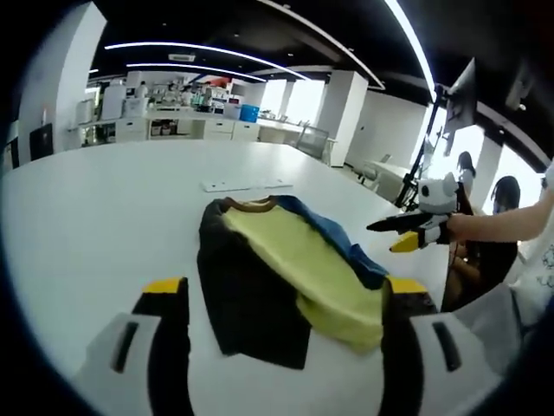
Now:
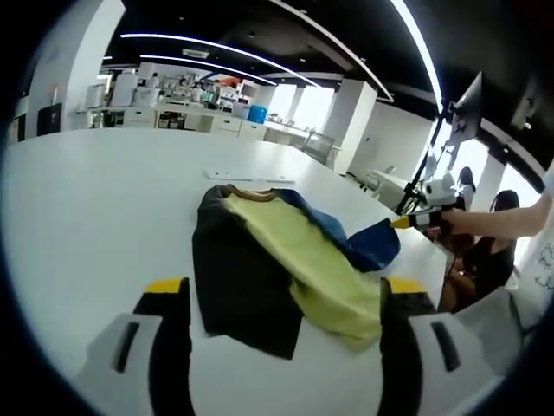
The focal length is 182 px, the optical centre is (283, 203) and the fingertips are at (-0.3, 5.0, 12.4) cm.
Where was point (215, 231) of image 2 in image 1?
[219, 252]
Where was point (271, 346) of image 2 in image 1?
[284, 359]
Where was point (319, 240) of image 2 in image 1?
[322, 248]
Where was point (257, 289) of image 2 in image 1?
[265, 306]
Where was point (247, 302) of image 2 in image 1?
[257, 320]
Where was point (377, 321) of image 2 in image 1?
[380, 325]
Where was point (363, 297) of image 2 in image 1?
[365, 303]
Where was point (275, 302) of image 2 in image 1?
[284, 317]
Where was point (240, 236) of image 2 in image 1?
[242, 254]
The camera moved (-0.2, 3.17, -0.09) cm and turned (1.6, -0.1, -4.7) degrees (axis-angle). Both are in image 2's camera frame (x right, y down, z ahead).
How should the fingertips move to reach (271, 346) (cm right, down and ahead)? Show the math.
In image 1: (284, 359)
Lens distortion: too large to triangulate
Estimated depth ≈ 15.0 cm
Right of the camera ≈ -1.4 cm
Down from the camera ≈ 15.2 cm
From the fingertips = (right, down, depth) − fingertips = (-1.4, 15.2, 15.0) − (-0.3, 5.0, 12.4) = (-1.1, 10.2, 2.6) cm
Would closing now pinch that exact spot? no
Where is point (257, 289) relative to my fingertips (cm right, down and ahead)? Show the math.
In image 1: (265, 306)
Lens distortion: too large to triangulate
Estimated depth ≈ 20.7 cm
Right of the camera ≈ -3.3 cm
Down from the camera ≈ 10.6 cm
From the fingertips = (right, down, depth) − fingertips = (-3.3, 10.6, 20.7) − (-0.3, 5.0, 12.4) = (-3.0, 5.6, 8.3) cm
Would closing now pinch that exact spot? no
